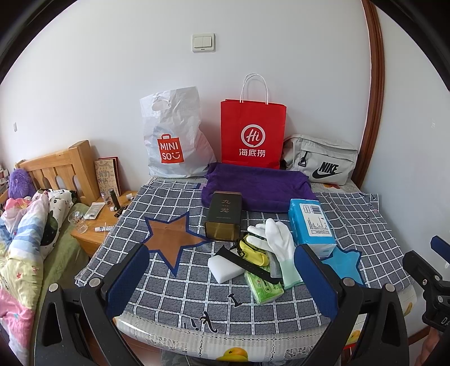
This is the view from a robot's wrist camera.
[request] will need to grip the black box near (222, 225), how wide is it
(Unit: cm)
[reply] 7.6 centimetres.
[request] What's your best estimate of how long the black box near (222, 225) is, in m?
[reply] 0.126 metres.
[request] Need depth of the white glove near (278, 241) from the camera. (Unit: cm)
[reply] 31.6 centimetres.
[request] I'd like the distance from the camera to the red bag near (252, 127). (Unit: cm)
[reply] 55.4 centimetres.
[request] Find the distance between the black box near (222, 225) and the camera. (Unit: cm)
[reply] 36.9 centimetres.
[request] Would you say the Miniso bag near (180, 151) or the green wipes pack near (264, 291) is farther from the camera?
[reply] The Miniso bag.
